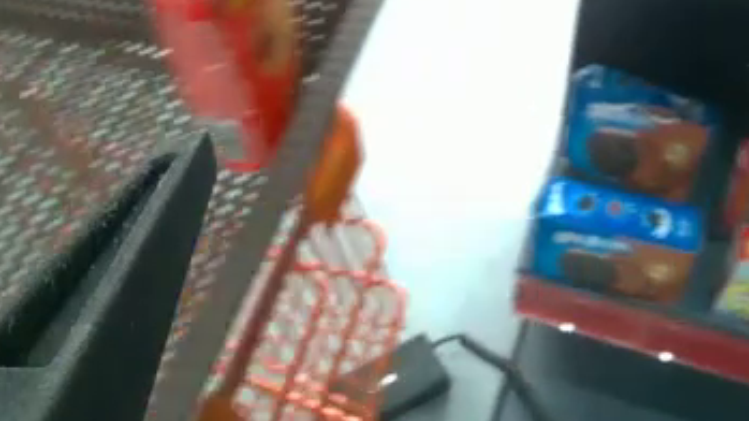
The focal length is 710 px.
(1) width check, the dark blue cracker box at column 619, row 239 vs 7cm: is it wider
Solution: yes
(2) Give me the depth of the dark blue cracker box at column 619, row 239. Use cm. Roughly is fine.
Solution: 51cm
